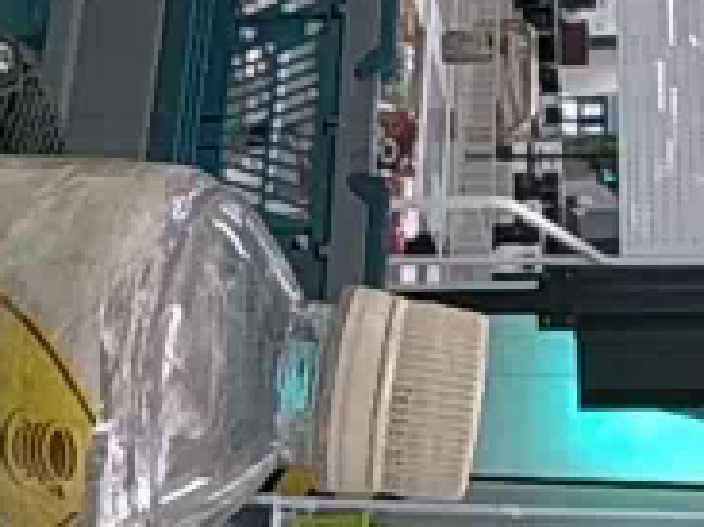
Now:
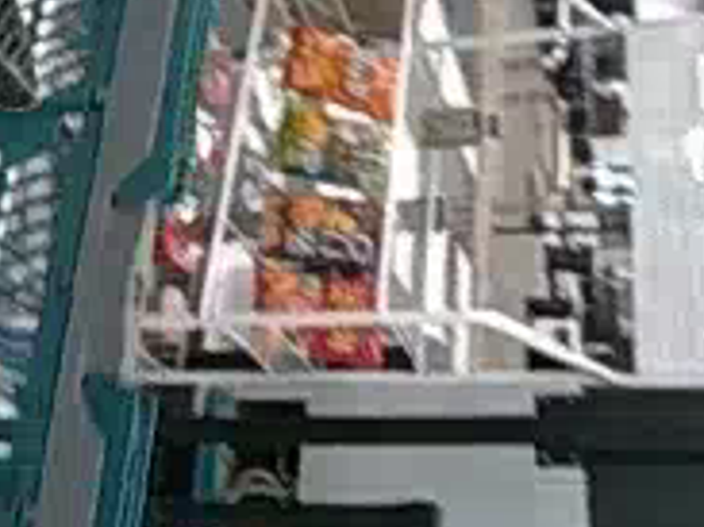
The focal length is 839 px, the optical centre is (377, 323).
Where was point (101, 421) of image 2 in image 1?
[363, 197]
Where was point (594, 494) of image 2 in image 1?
[582, 356]
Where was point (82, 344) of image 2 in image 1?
[346, 156]
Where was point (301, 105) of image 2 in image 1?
hidden
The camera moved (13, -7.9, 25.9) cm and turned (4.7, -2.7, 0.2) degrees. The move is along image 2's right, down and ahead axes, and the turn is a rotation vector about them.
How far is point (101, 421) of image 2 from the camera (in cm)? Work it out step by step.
Same point in image 1: (363, 197)
Lens distortion: small
With the camera's turn undone = (363, 197) rotated by (-4.7, 2.7, -0.2) degrees = (402, 267)
Disparity in x = 402 - 101 = 301 px
Pixels from centre = 402 - 377 = 25 px
Depth = (focal length × move right - pixels from centre × move ahead) / disparity = (839 × 13 - 25 × 25.9) / 301 = (10907 - 647.5) / 301 = 10259.5 / 301 = 34.1 cm
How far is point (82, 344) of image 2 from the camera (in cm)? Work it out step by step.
Same point in image 1: (346, 156)
Lens distortion: small
With the camera's turn undone = (346, 156) rotated by (-4.7, 2.7, -0.2) degrees = (385, 227)
Disparity in x = 385 - 82 = 303 px
Pixels from centre = 385 - 377 = 8 px
Depth = (focal length × move right - pixels from centre × move ahead) / disparity = (839 × 13 - 8 × 25.9) / 303 = (10907 - 207.2) / 303 = 10699.8 / 303 = 35.3 cm
